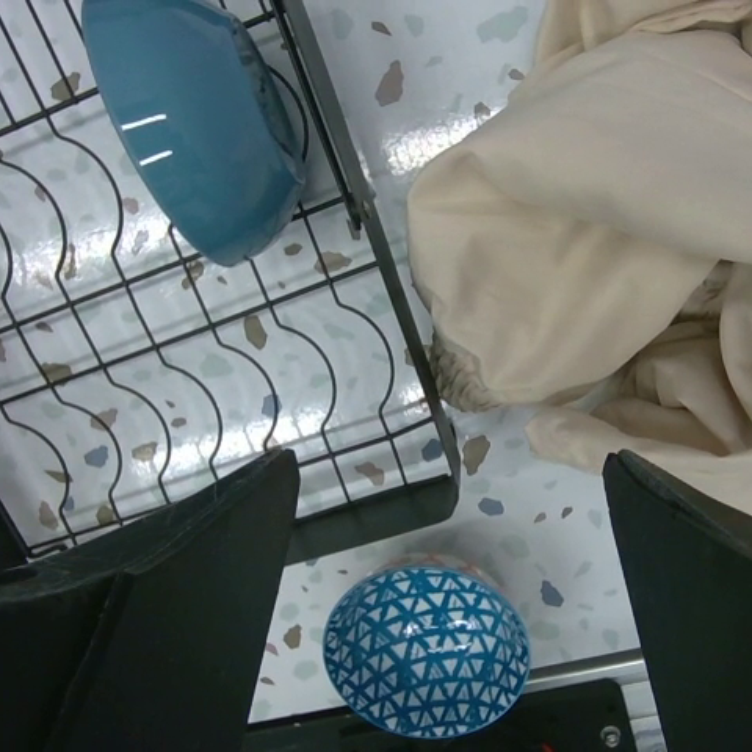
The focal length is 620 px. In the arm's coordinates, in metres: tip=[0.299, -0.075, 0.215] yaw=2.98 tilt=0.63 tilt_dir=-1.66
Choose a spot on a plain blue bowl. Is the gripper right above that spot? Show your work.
Plain blue bowl: at (196, 110)
Spot straight below the gripper: (468, 351)
Offset right in the picture: about -0.097 m
Offset up in the picture: about 0.097 m
Picture right, in the arm's axes = (cos(yaw), sin(yaw)) = (cos(2.98), sin(2.98)) = (-0.987, 0.161)
Picture up, in the arm's axes = (-sin(yaw), cos(yaw)) = (-0.161, -0.987)
Move = offset right * picture right + offset up * picture up = -0.097 * (-0.987, 0.161) + 0.097 * (-0.161, -0.987) = (0.080, -0.111) m
New position = tip + move = (0.299, -0.075) + (0.080, -0.111) = (0.379, -0.186) m
Length of the move = sqrt(0.080^2 + (-0.111)^2) = 0.137 m
Lined up (within 0.02 m)? 0.137 >= 0.02, so no
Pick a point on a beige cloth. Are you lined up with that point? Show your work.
Beige cloth: at (669, 141)
Spot straight below the gripper: (468, 351)
Offset right in the picture: about 0.073 m
Offset up in the picture: about 0.085 m
Picture right, in the arm's axes = (cos(yaw), sin(yaw)) = (cos(2.98), sin(2.98)) = (-0.987, 0.161)
Picture up, in the arm's axes = (-sin(yaw), cos(yaw)) = (-0.161, -0.987)
Move = offset right * picture right + offset up * picture up = 0.073 * (-0.987, 0.161) + 0.085 * (-0.161, -0.987) = (-0.086, -0.072) m
New position = tip + move = (0.299, -0.075) + (-0.086, -0.072) = (0.213, -0.147) m
Length of the move = sqrt((-0.086)^2 + (-0.072)^2) = 0.112 m
Lined up (within 0.02 m)? 0.112 >= 0.02, so no
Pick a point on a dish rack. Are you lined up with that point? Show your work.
Dish rack: at (119, 368)
Spot straight below the gripper: (468, 351)
Offset right in the picture: about -0.212 m
Offset up in the picture: about -0.025 m
Picture right, in the arm's axes = (cos(yaw), sin(yaw)) = (cos(2.98), sin(2.98)) = (-0.987, 0.161)
Picture up, in the arm's axes = (-sin(yaw), cos(yaw)) = (-0.161, -0.987)
Move = offset right * picture right + offset up * picture up = -0.212 * (-0.987, 0.161) + (-0.025) * (-0.161, -0.987) = (0.213, -0.009) m
New position = tip + move = (0.299, -0.075) + (0.213, -0.009) = (0.512, -0.084) m
Length of the move = sqrt(0.213^2 + (-0.009)^2) = 0.213 m
Lined up (within 0.02 m)? 0.213 >= 0.02, so no
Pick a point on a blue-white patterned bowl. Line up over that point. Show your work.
Blue-white patterned bowl: at (426, 646)
Spot straight below the gripper: (468, 351)
Offset right in the picture: about -0.028 m
Offset up in the picture: about -0.206 m
Picture right, in the arm's axes = (cos(yaw), sin(yaw)) = (cos(2.98), sin(2.98)) = (-0.987, 0.161)
Picture up, in the arm's axes = (-sin(yaw), cos(yaw)) = (-0.161, -0.987)
Move = offset right * picture right + offset up * picture up = -0.028 * (-0.987, 0.161) + (-0.206) * (-0.161, -0.987) = (0.061, 0.199) m
New position = tip + move = (0.299, -0.075) + (0.061, 0.199) = (0.360, 0.124) m
Length of the move = sqrt(0.061^2 + 0.199^2) = 0.208 m
Lined up to begin with (within 0.02 m)? 0.208 >= 0.02, so no
